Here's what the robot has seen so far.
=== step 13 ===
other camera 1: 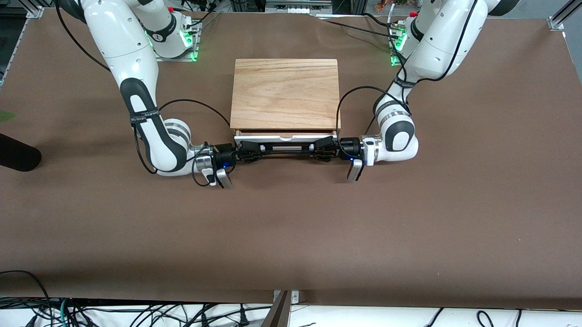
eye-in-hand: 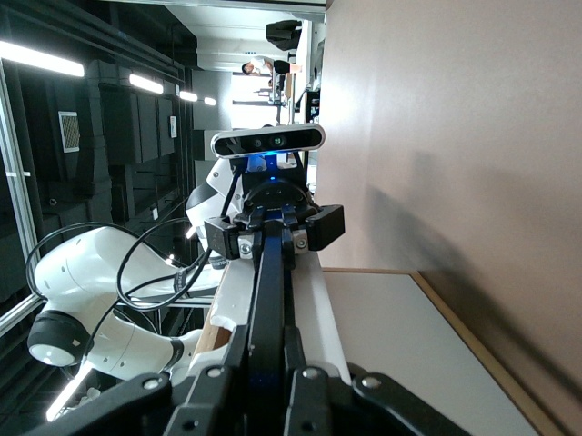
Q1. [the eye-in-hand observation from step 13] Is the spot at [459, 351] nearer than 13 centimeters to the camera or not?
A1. No

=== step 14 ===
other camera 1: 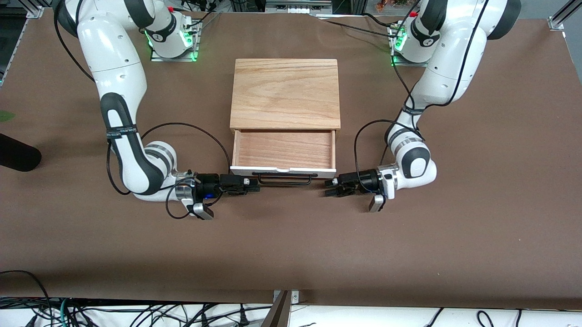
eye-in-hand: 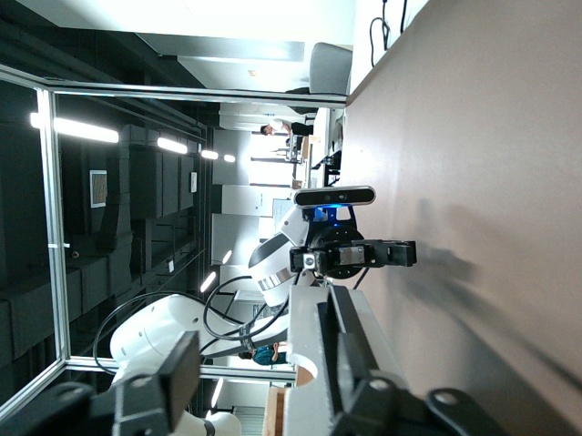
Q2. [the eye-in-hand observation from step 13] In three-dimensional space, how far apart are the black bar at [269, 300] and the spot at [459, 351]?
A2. 15.2 centimeters

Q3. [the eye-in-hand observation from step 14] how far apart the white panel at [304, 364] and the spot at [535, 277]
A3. 20.2 centimeters

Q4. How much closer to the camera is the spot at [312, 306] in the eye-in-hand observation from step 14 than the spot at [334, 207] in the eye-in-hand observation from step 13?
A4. 7.1 centimeters

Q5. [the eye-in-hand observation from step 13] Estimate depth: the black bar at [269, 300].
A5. 16.9 centimeters

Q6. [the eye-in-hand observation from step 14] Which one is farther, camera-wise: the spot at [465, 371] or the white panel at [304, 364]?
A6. The spot at [465, 371]

